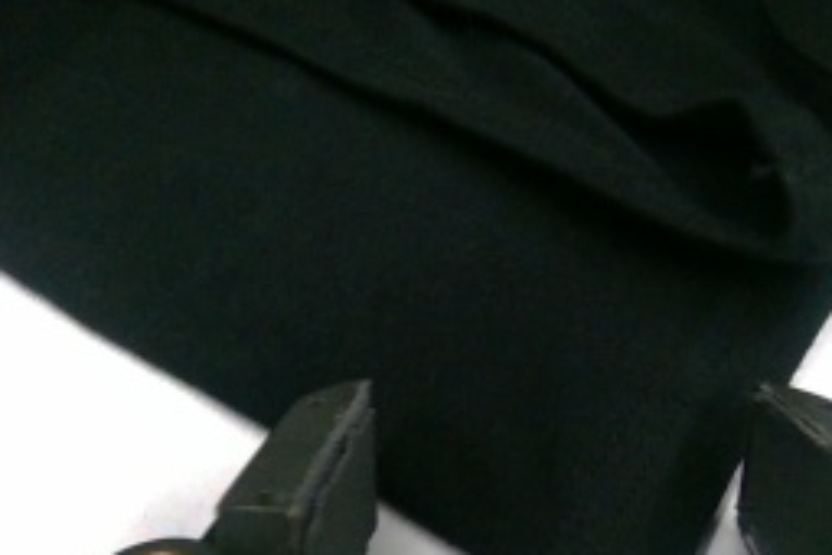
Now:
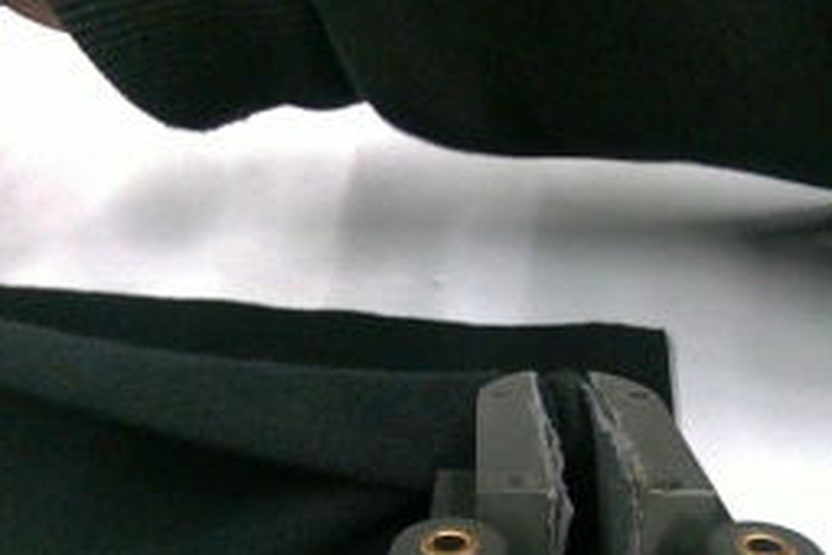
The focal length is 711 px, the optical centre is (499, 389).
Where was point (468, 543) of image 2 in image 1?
on the gripper
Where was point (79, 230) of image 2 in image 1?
out of view
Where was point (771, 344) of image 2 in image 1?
out of view
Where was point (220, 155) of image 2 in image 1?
out of view
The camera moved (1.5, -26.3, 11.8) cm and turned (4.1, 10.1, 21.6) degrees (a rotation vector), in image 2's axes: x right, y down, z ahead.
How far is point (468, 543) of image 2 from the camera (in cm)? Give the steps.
In image 1: it moves with the camera, so can't triangulate
Depth by eye ≈ 7.1 cm
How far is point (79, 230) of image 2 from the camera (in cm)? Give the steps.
In image 1: out of view, so can't triangulate
Depth by eye ≈ 20.8 cm
